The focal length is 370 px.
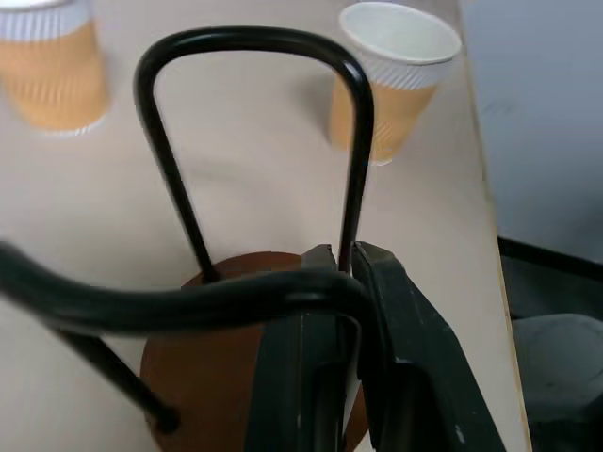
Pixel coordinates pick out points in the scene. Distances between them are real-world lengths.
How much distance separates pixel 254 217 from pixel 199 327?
170 millimetres

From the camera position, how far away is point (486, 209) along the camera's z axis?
255mm

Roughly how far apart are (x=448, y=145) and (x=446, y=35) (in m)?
0.086

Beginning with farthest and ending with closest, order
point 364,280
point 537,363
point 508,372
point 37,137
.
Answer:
1. point 537,363
2. point 37,137
3. point 508,372
4. point 364,280

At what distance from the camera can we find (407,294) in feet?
0.232

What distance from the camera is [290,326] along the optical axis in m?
0.067

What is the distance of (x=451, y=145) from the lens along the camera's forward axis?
0.290 meters

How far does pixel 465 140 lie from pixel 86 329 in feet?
0.999

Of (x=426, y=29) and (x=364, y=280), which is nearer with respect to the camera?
(x=364, y=280)

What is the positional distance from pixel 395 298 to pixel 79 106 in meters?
0.246

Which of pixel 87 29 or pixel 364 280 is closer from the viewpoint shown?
pixel 364 280

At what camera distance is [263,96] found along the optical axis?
0.296m

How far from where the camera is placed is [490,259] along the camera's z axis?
22.9 centimetres

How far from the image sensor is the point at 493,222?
9.79 inches

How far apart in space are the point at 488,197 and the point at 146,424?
0.248 m

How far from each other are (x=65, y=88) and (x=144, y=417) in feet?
0.630

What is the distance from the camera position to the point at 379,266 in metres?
0.078

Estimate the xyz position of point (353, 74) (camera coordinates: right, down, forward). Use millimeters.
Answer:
(12, -35, 85)

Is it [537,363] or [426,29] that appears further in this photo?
[537,363]

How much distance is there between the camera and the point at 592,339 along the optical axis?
304 millimetres

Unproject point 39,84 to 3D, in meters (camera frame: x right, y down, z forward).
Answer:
(-0.151, -0.083, 0.210)

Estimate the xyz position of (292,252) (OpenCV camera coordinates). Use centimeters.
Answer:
(-0.5, 1.4, 20.8)

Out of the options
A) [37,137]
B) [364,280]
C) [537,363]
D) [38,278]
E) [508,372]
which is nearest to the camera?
[38,278]
